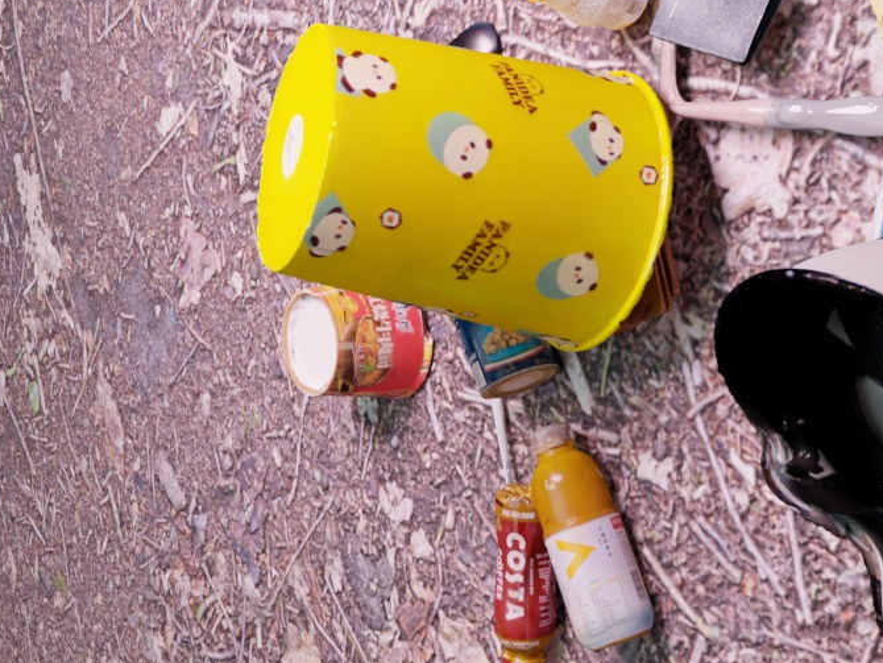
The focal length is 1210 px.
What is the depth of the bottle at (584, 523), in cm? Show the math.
Opposite edges: (547, 425), (619, 643)
True size ~ 19.4 cm
Size in the image = sqrt((619 - 547)**2 + (643 - 425)**2) = 230 px
Distance = focal length * true size / size in the image = 1210 * 19.4 / 230 = 102.1 cm
